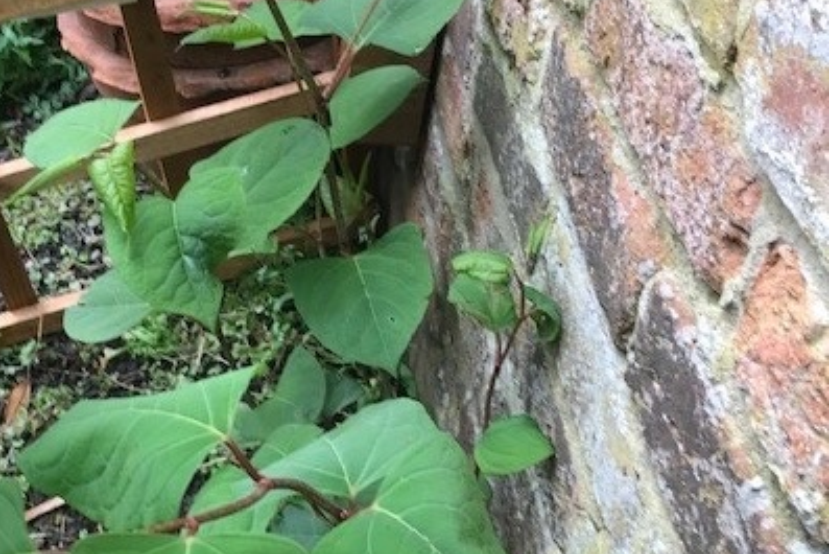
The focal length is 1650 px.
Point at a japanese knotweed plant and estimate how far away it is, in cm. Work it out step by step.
Position in the image: (506, 320)
Endpoints: (504, 251), (510, 473)
Apparent size = √((510 - 504)² + (473 - 251)²) = 222 px
Physical size ≈ 10.3 cm
Distance = focal length · physical size / apparent size = 1650 · 10.3 / 222 = 76.6 cm
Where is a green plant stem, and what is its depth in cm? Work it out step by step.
Position in the image: (255, 498)
Endpoints: (151, 527), (349, 509)
Apparent size = √((349 - 151)² + (527 - 509)²) = 199 px
Physical size ≈ 8.2 cm
Distance = focal length · physical size / apparent size = 1650 · 8.2 / 199 = 68.0 cm
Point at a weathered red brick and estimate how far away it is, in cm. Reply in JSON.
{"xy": [719, 519], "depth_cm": 59.8}
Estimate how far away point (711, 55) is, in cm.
59.3
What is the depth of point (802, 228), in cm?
54.3
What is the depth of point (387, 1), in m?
0.84
